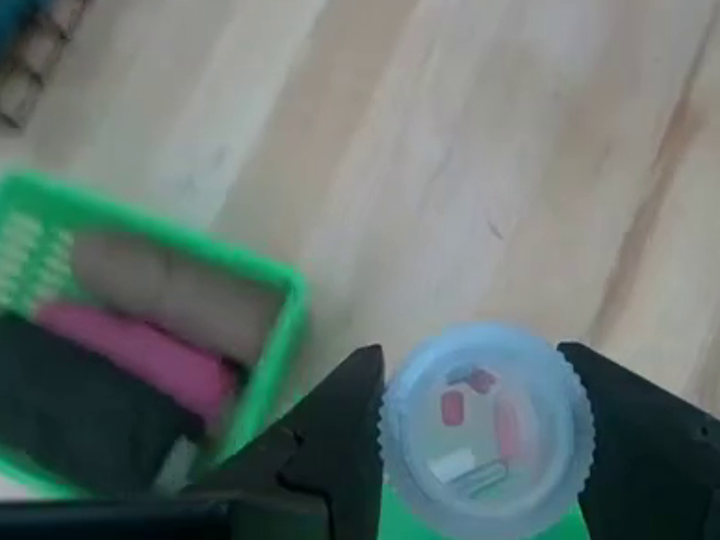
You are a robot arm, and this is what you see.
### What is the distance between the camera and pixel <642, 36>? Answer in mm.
The z-distance from the camera to pixel <642, 36> is 278 millimeters.

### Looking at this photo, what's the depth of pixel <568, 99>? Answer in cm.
Pixel <568, 99> has a depth from the camera of 28.1 centimeters.

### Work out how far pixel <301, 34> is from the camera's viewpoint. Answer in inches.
From the viewpoint of this photo, pixel <301, 34> is 12.7 inches away.

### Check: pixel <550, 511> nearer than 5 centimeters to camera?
No.

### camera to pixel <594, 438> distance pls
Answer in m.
Pixel <594, 438> lies at roughly 0.083 meters from the camera.

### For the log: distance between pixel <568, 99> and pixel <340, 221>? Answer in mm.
Taking depth into account, pixel <568, 99> and pixel <340, 221> are 126 millimeters apart.

